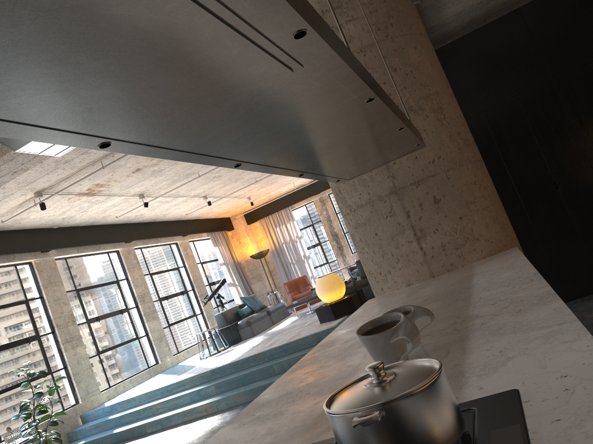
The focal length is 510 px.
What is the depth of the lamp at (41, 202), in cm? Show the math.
Endpoints: (37, 191), (42, 210)
True size ≈ 27.4 cm
Size in the image = √((42 - 37)² + (210 - 191)²) = 20 px
Depth = focal length × true size / size in the image = 510 × 27.4 / 20 = 698.7 cm
